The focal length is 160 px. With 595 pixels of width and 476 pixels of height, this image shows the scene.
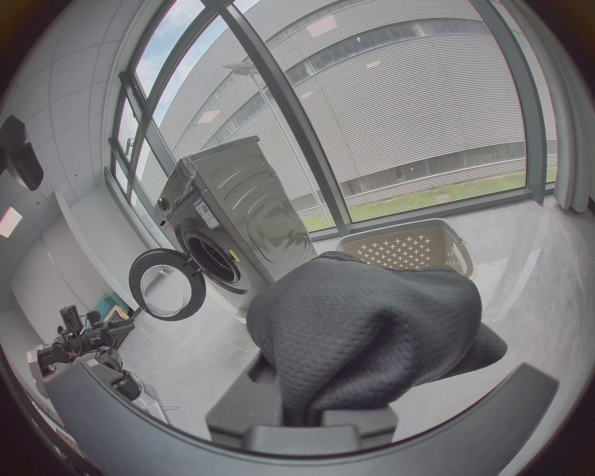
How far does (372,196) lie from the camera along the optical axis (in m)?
1.017

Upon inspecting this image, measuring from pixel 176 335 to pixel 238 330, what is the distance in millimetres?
793

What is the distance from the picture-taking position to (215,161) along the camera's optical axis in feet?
1.542

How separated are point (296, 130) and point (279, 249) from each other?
65.0 centimetres

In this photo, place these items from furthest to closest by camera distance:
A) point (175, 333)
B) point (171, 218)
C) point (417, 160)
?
1. point (175, 333)
2. point (417, 160)
3. point (171, 218)

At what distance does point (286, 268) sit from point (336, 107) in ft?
3.036

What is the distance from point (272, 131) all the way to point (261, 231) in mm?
763

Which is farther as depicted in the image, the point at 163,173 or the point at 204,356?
the point at 163,173

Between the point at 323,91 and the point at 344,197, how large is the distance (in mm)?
698

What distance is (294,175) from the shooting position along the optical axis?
3.625 feet

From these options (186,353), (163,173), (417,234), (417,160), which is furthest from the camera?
(163,173)

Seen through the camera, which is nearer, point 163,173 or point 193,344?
point 193,344

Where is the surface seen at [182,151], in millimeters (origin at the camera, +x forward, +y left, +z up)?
(1308, 1188, 885)

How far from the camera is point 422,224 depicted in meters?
0.423

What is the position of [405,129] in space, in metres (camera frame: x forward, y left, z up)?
(0.694, -0.603, 0.613)

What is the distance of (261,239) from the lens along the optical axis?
595 mm

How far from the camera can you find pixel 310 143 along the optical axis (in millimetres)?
813

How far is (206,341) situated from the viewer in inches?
35.57

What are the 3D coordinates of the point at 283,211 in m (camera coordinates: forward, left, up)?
(0.729, 0.067, 0.119)

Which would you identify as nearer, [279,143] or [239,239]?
[239,239]

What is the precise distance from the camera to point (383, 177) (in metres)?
0.917

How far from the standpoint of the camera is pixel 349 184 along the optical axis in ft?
3.384

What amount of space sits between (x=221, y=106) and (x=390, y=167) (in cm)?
124.6
